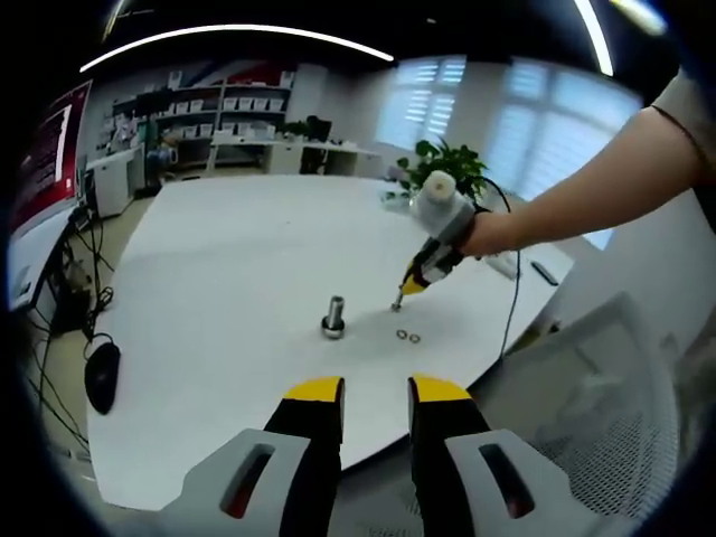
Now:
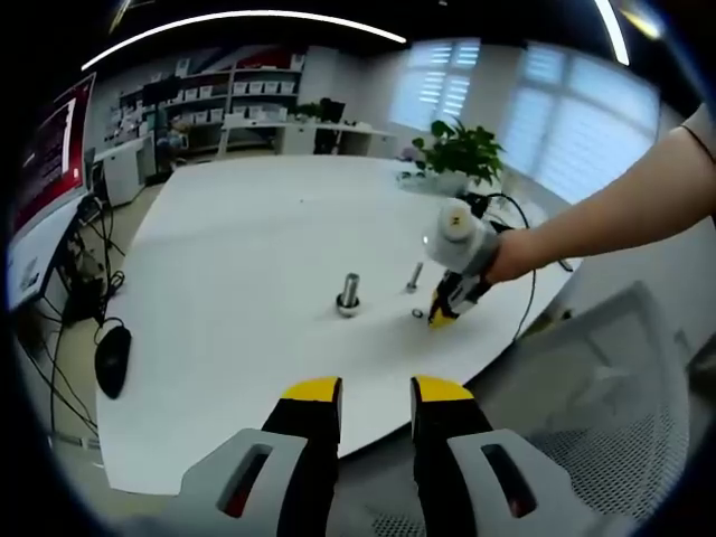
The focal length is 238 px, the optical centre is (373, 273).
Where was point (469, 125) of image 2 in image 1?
[453, 144]
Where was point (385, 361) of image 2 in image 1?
[371, 382]
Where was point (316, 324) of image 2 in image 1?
[302, 346]
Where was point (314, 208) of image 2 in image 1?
[300, 230]
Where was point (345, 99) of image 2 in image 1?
[332, 117]
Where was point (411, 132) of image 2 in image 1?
[396, 152]
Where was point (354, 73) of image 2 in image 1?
[341, 91]
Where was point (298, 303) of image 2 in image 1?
[284, 325]
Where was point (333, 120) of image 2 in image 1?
[320, 138]
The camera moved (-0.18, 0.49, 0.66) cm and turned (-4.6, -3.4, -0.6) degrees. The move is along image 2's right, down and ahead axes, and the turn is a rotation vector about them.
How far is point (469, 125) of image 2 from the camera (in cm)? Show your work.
Match in image 1: (453, 144)
Lens distortion: too large to triangulate
Depth by eye ≈ 260.1 cm
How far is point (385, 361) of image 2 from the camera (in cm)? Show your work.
Match in image 1: (371, 382)
Lens distortion: too large to triangulate
Depth by eye ≈ 30.4 cm
